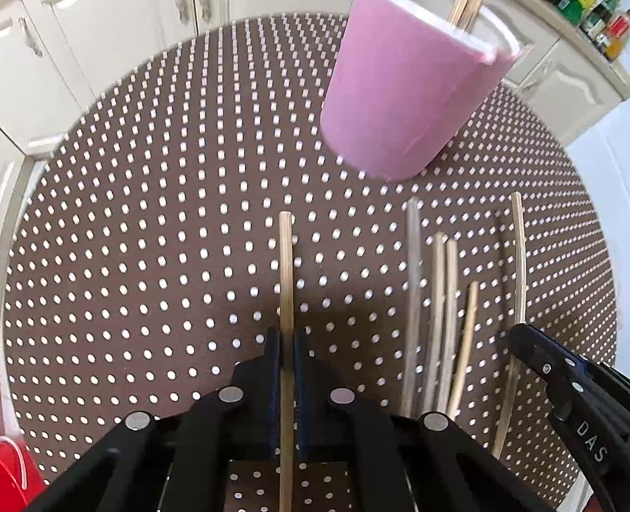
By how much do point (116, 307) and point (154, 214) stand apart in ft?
0.152

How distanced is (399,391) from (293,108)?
0.513 ft

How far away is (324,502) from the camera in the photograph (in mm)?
101

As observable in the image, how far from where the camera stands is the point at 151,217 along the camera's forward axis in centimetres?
12.3

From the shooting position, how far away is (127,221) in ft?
0.395

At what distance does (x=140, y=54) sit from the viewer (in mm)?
448

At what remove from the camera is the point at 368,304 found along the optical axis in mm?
131

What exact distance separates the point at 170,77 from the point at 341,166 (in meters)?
0.123

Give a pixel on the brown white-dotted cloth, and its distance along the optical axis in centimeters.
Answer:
(148, 234), 12.1 centimeters

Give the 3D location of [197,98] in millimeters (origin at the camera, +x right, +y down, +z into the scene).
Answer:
(-66, -92, 148)

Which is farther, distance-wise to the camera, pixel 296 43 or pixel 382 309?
pixel 296 43

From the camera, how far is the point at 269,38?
177 mm

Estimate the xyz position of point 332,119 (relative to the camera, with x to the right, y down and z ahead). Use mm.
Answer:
(10, -68, 140)

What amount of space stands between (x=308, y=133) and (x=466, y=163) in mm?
104

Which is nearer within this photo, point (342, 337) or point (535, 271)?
point (342, 337)

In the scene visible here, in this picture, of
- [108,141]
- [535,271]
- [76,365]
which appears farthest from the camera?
[535,271]

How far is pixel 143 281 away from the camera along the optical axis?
0.115 m

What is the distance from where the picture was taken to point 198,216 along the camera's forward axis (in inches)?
5.03

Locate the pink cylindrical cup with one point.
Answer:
(407, 88)
